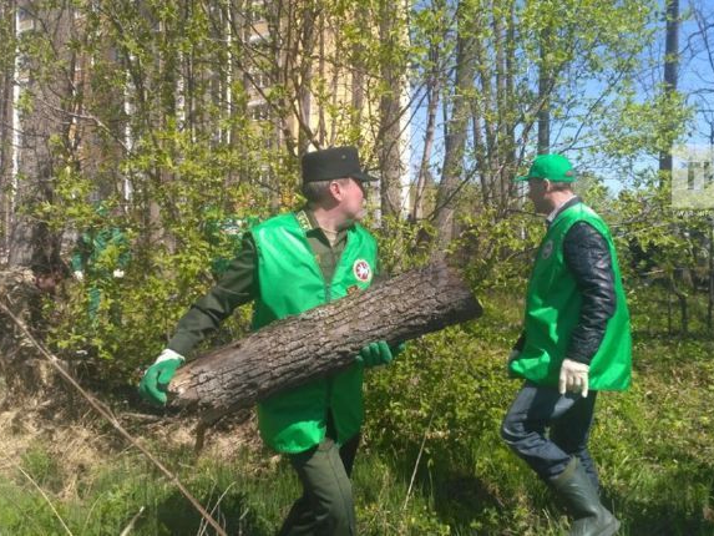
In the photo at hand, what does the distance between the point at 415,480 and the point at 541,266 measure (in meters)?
1.63

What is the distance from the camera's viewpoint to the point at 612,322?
3158 millimetres

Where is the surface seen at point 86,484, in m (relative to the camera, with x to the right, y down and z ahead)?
(-1.57, 1.26, 4.45)

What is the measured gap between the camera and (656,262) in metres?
4.69

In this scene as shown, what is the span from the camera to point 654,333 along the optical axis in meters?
7.99

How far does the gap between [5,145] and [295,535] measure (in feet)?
14.7

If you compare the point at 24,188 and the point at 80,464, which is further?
the point at 24,188

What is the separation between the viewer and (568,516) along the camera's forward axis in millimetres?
3672

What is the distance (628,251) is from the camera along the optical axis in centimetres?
465

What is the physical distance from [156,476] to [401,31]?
2924 millimetres

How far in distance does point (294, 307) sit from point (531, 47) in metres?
2.57

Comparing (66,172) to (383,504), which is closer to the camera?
(383,504)

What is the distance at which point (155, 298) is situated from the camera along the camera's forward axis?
4517mm

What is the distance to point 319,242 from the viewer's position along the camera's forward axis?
3071mm

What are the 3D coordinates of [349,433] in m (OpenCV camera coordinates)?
(-0.03, 0.67, 3.10)

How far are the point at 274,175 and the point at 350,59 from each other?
85 centimetres

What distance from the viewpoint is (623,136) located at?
502 centimetres

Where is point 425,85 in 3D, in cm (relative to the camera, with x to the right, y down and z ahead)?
(44, -116, 483)

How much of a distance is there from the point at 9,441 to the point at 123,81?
2559mm

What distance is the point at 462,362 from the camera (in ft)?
14.1

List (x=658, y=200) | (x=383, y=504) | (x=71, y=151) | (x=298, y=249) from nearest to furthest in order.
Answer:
1. (x=298, y=249)
2. (x=383, y=504)
3. (x=658, y=200)
4. (x=71, y=151)

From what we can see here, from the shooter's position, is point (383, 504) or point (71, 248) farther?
point (71, 248)

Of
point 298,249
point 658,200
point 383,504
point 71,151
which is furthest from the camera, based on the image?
point 71,151
